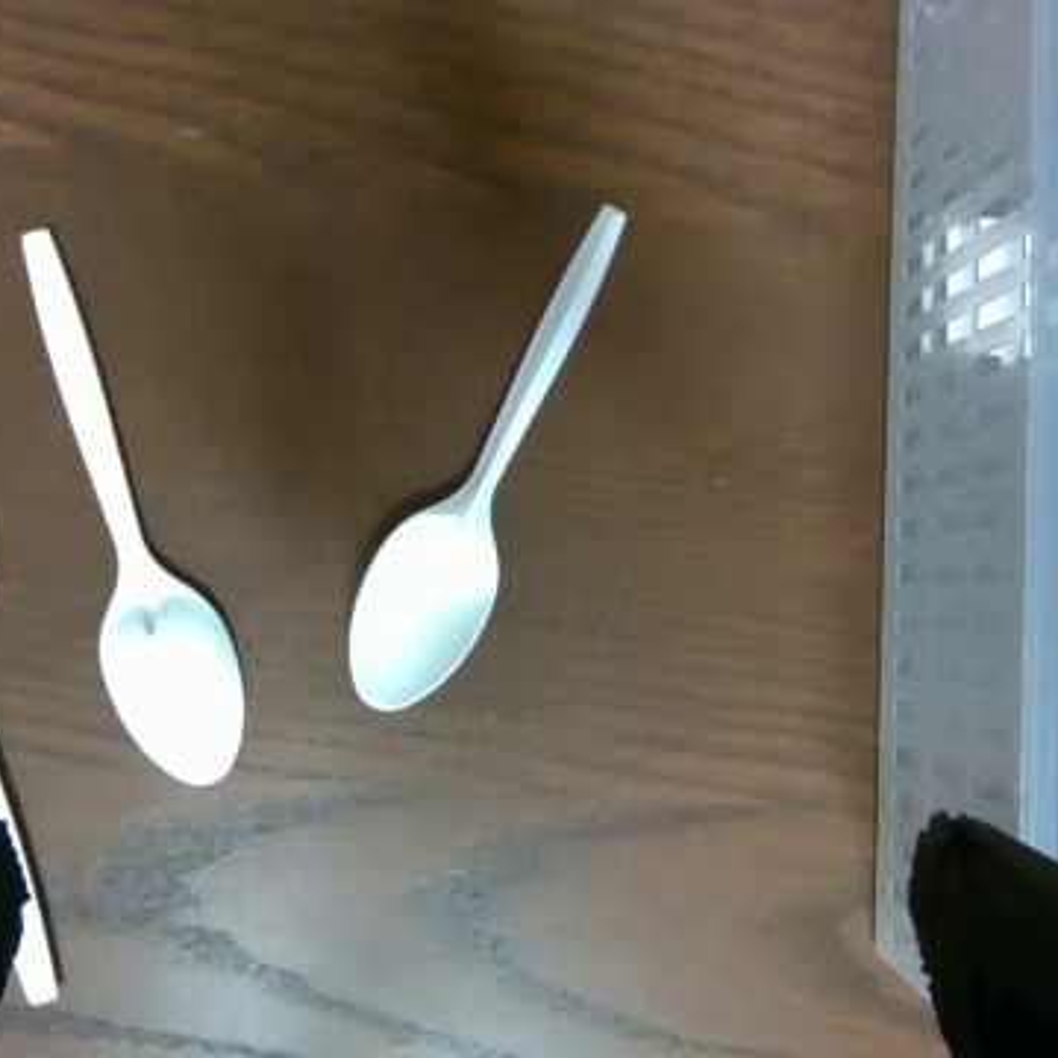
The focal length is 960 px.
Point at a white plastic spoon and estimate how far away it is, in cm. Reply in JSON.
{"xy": [166, 645], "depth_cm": 27.8}
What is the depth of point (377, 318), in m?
0.291
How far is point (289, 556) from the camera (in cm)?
28.5
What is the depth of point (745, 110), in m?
0.306
